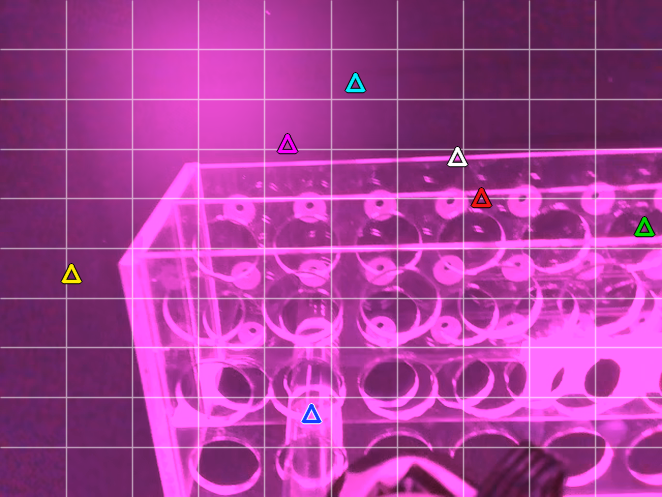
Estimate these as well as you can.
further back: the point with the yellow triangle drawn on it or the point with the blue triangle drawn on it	the point with the yellow triangle drawn on it
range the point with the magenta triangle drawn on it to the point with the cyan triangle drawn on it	30 mm
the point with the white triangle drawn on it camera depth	211 mm
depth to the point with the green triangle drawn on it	213 mm
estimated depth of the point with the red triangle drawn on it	214 mm
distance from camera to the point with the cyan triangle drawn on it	202 mm
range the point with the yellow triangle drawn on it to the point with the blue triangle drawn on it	110 mm
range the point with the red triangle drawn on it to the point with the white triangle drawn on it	16 mm
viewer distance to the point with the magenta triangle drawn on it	211 mm
